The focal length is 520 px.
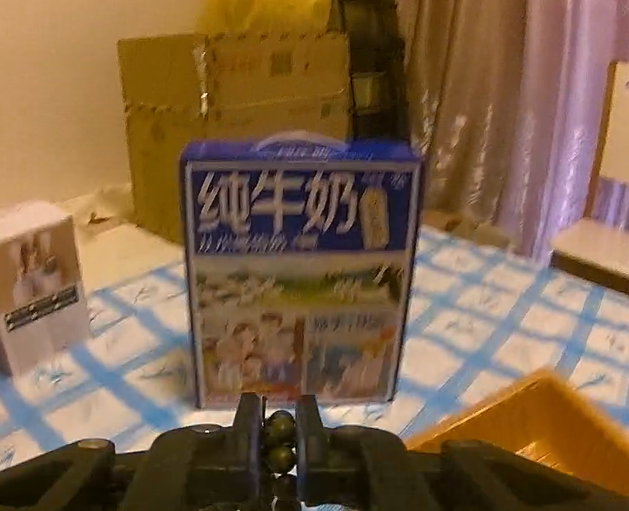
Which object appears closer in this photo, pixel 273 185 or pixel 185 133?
pixel 273 185

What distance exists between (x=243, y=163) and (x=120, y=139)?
90.7cm

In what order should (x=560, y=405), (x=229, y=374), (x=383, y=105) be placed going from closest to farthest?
(x=560, y=405) → (x=229, y=374) → (x=383, y=105)

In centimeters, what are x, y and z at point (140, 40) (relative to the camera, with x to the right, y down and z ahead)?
(-31.0, -39.6, 85.1)

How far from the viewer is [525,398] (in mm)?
428

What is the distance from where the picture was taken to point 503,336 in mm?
695

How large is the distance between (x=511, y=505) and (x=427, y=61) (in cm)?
192.0

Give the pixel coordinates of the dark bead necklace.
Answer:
(277, 450)

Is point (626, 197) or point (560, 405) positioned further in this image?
point (626, 197)

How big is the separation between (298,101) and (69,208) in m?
0.566

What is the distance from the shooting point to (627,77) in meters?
1.278

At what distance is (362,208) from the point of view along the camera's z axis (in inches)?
18.52

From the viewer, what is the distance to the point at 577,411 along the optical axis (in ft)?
1.291

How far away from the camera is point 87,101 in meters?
1.117

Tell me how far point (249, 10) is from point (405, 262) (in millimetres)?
962

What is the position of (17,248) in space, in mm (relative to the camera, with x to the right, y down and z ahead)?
(-337, -11, 524)

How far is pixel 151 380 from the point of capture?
573 mm

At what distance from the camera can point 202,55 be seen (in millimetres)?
763
